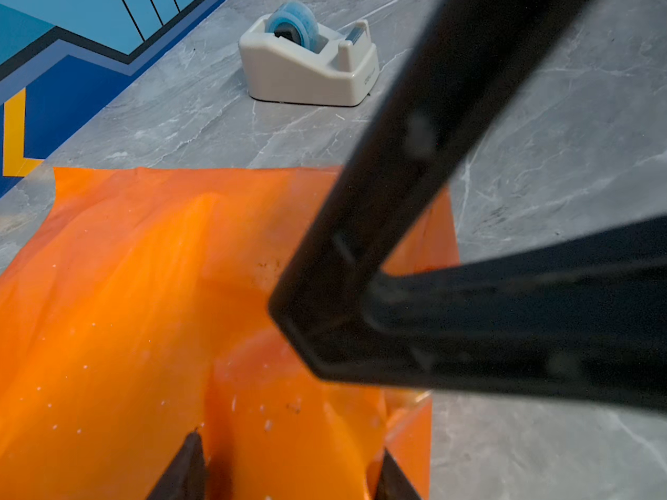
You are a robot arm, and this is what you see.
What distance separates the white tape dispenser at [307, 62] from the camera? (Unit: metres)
0.290 metres
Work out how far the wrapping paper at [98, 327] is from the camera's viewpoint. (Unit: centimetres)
12.4 centimetres
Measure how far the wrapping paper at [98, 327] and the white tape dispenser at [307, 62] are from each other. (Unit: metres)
0.252 metres
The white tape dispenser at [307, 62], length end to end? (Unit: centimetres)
12.0 centimetres
